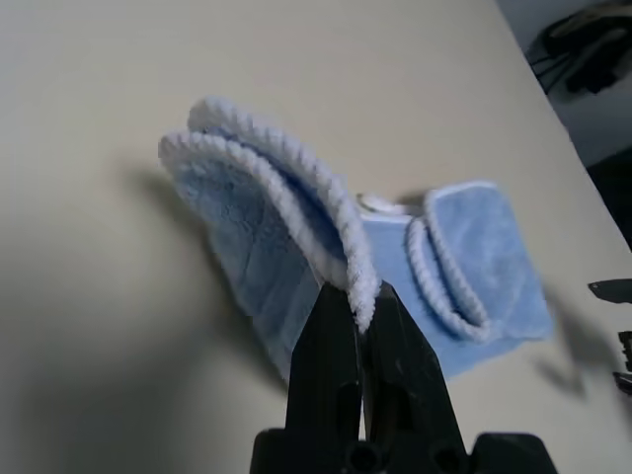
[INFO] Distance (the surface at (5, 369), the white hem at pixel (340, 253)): 122 mm.
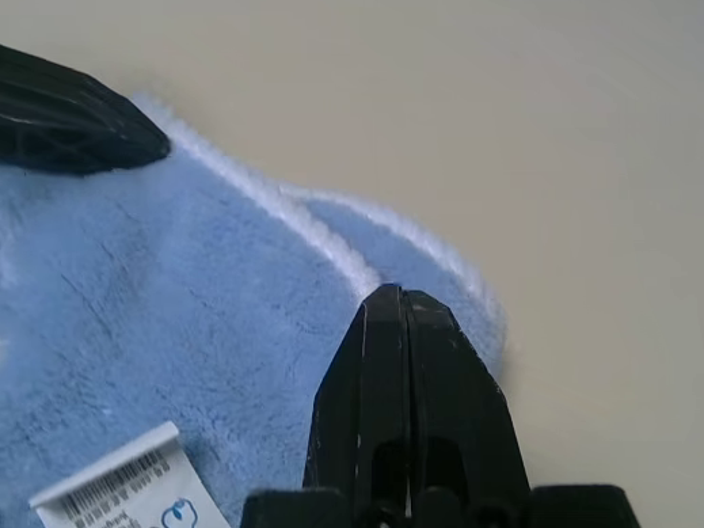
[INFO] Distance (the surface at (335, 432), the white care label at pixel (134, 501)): 79 mm.
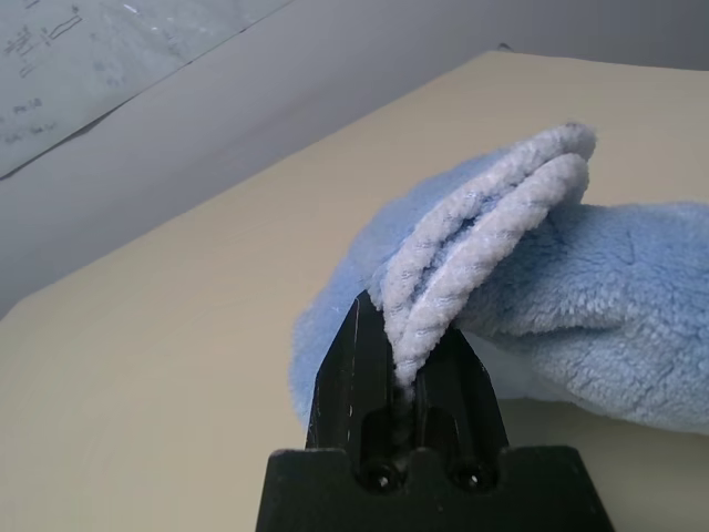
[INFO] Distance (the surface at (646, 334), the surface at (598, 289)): 15 mm.
